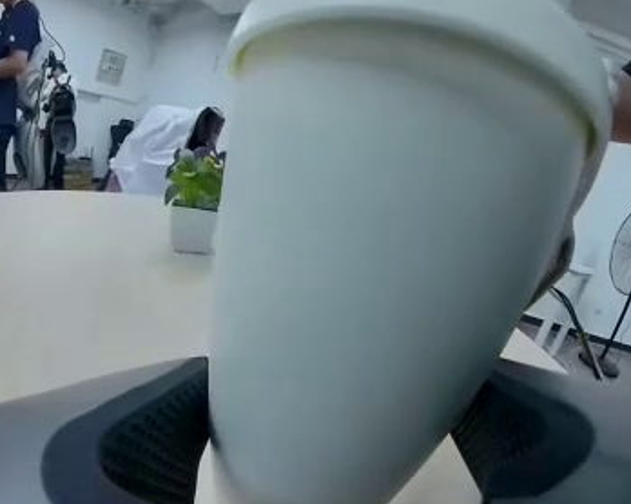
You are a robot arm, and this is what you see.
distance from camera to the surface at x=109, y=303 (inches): 9
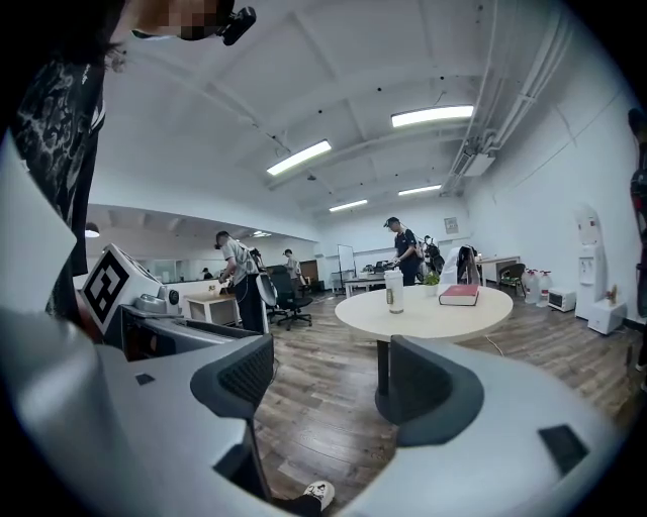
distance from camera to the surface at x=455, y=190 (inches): 164
